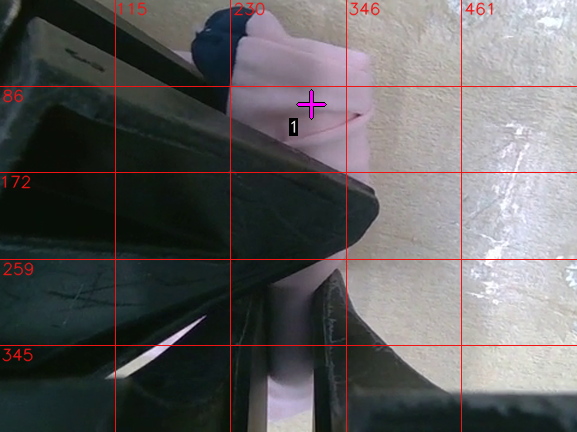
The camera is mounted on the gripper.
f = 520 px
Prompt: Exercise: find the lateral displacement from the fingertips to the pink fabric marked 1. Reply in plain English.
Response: The off-center distance of the pink fabric marked 1 from the gripper centerline is 0.5 centimeters to the right.

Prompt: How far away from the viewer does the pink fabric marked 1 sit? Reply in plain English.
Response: From the viewpoint of this photo, the pink fabric marked 1 is 11.2 centimeters away.

